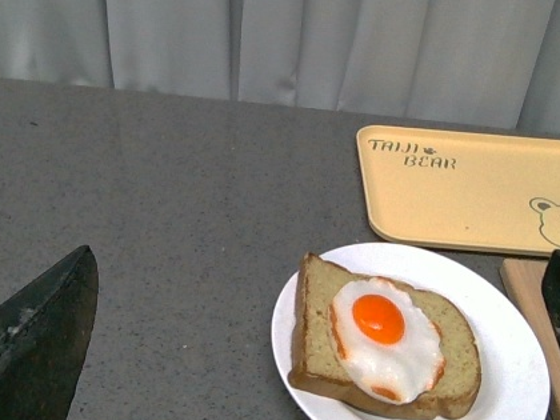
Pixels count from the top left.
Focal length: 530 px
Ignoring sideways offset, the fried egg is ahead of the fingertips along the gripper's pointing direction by 17.5 centimeters.
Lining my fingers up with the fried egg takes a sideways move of 7.0 centimeters to the right.
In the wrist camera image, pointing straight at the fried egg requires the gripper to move down.
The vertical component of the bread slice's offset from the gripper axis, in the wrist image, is 22.5 centimeters down.
